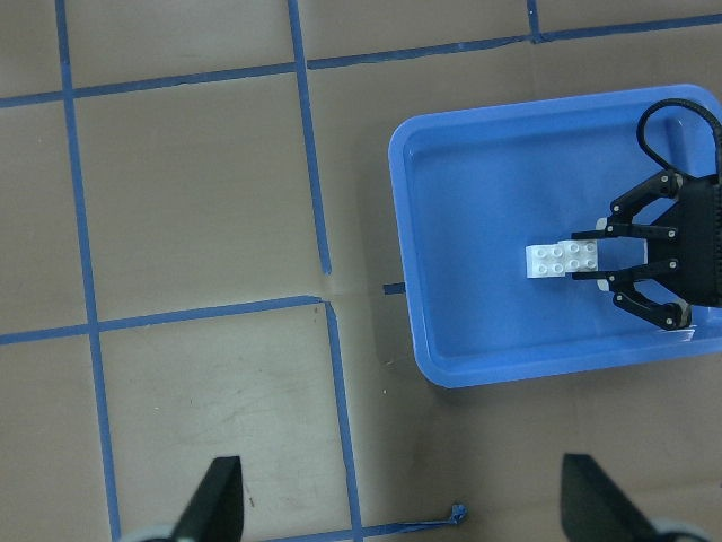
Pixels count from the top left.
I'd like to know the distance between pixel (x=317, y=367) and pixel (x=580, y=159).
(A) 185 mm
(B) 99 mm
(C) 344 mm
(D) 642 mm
C
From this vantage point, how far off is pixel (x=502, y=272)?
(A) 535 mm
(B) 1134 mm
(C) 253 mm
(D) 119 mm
A
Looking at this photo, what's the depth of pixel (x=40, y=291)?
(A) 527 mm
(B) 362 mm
A
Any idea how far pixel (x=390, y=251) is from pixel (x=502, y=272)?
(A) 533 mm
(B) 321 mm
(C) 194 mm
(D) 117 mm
D
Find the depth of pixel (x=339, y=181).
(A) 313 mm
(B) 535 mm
B
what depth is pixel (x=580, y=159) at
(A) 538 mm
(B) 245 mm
A
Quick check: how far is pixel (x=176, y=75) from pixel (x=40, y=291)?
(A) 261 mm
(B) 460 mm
A
